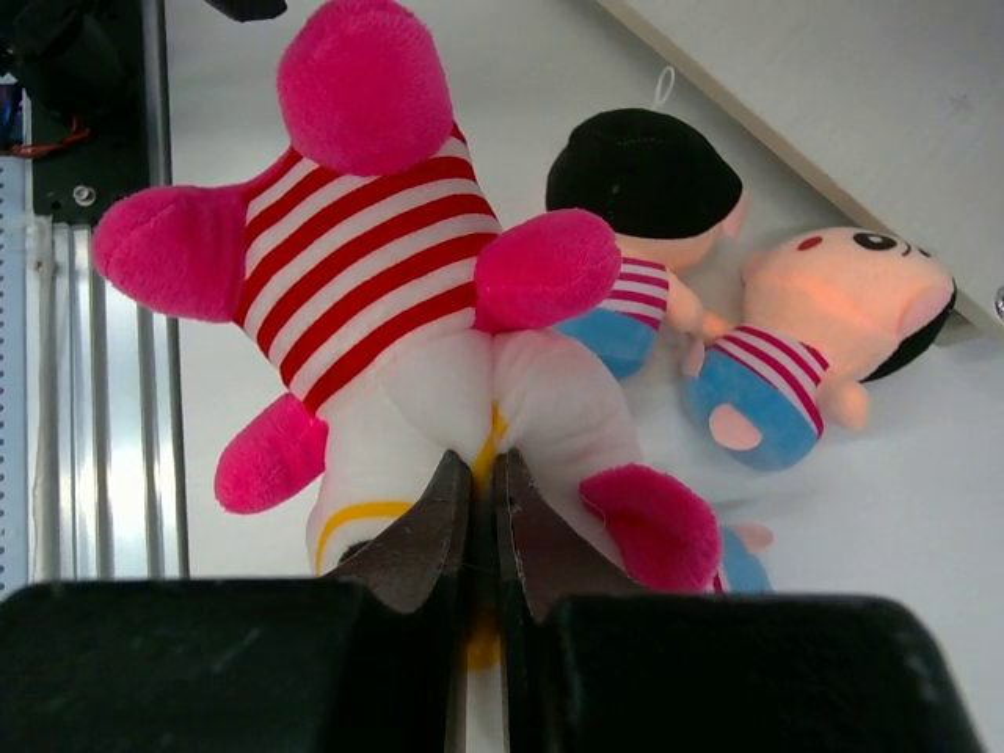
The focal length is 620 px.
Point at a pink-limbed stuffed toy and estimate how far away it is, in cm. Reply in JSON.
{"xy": [364, 259], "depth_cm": 15.8}
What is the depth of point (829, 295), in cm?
34.7
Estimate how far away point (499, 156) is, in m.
0.446
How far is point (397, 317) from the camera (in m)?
0.155
